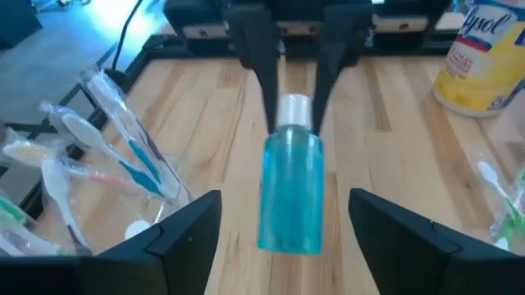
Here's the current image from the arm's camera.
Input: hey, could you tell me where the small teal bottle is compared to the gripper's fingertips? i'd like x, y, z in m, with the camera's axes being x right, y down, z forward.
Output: [0.005, -0.002, 0.036]
